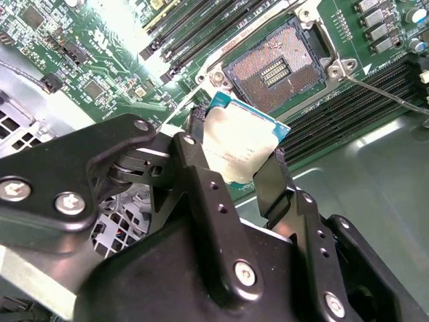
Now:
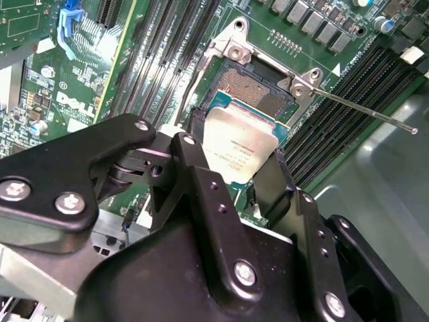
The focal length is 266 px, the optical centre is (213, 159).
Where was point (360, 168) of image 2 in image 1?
[347, 159]
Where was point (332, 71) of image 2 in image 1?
[363, 68]
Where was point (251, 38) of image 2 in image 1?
[320, 8]
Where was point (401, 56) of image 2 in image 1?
[421, 74]
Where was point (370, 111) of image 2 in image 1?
[400, 99]
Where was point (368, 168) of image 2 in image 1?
[354, 161]
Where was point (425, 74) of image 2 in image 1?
[427, 97]
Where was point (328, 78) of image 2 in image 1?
[358, 72]
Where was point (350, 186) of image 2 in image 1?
[335, 171]
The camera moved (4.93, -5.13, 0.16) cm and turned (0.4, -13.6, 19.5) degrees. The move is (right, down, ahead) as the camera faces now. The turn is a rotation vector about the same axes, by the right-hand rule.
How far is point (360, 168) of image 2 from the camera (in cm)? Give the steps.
Match in image 1: (347, 159)
Lens distortion: small
Without the rotation = (347, 159) rotated by (-0.4, 13.6, -19.5) degrees = (428, 97)
Disparity in y = 97 - 168 = -71 px
Pixels from centre = 97 - 159 = -62 px
Depth = (focal length * move down - pixels from centre * move ahead) / disparity = (266 * (-5.13) - (-62) * 0.16) / (-71) = (-1364.58 - (-9.92)) / (-71) = -1354.66 / (-71) = 19.1 cm
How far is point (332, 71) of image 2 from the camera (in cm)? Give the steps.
Match in image 1: (363, 68)
Lens distortion: small
Without the rotation = (363, 68) rotated by (-0.4, 13.6, -19.5) degrees = (410, -9)
Disparity in y = -9 - 71 = -80 px
Pixels from centre = -9 - 159 = -168 px
Depth = (focal length * move down - pixels from centre * move ahead) / disparity = (266 * (-5.13) - (-168) * 0.16) / (-80) = (-1364.58 - (-26.88)) / (-80) = -1337.7 / (-80) = 16.7 cm
